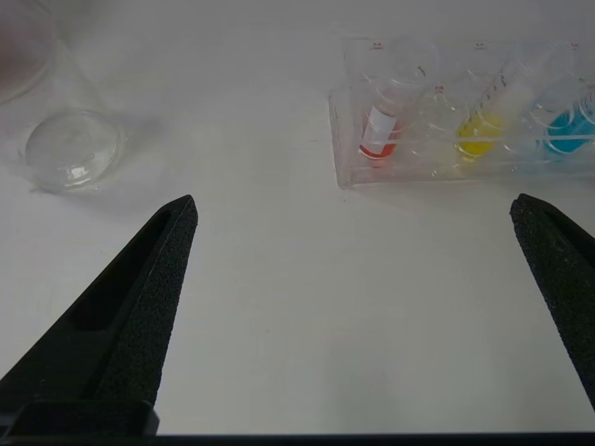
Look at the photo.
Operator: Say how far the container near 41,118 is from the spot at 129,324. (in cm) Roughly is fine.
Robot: The distance is about 31 cm.
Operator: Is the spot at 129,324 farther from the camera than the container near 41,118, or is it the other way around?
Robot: The container near 41,118 is more distant.
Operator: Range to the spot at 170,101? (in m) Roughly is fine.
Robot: Close to 0.33 m.
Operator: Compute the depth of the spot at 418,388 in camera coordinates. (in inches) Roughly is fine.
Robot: I'd estimate 10 in.
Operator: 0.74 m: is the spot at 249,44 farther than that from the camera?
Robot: no
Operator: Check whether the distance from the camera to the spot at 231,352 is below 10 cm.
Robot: no
